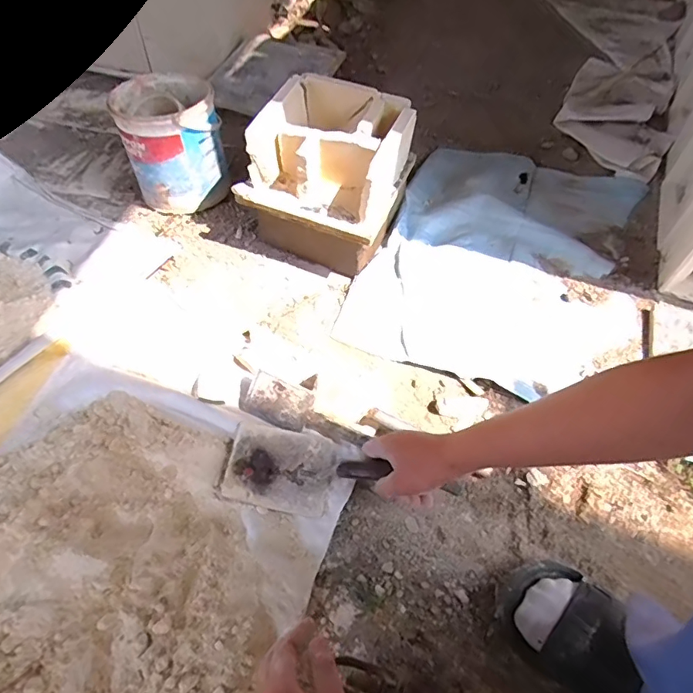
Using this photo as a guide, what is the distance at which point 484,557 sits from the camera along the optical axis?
0.614 metres

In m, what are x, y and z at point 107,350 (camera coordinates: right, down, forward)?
(-0.363, 0.006, 0.747)

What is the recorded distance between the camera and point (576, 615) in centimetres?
51.8

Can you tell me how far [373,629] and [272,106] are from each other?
2.470ft

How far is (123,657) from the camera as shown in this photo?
525 mm

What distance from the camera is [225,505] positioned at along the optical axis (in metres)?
0.635

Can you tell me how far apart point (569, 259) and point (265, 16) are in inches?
42.40

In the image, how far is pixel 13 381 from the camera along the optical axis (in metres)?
0.689

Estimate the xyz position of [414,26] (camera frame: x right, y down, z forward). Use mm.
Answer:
(196, -919, 1412)

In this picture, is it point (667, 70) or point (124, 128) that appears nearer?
point (124, 128)

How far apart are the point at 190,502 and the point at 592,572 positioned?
510 mm

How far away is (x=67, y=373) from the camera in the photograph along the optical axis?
2.406ft

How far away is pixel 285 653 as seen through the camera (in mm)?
423

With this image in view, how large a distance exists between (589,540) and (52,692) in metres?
0.637

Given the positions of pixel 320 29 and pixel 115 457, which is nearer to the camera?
pixel 115 457

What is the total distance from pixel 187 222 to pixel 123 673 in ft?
2.359

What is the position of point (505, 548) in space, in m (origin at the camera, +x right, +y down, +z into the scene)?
(0.201, 0.255, 0.620)

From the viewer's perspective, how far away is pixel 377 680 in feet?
1.566

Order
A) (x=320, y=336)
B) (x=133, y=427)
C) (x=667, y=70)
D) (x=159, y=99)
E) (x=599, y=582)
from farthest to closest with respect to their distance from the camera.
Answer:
1. (x=667, y=70)
2. (x=159, y=99)
3. (x=320, y=336)
4. (x=133, y=427)
5. (x=599, y=582)

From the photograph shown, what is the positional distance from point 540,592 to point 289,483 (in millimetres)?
323

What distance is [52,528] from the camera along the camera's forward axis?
0.581 m

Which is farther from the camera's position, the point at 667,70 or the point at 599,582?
the point at 667,70

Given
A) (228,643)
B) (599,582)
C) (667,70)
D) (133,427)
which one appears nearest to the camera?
(228,643)
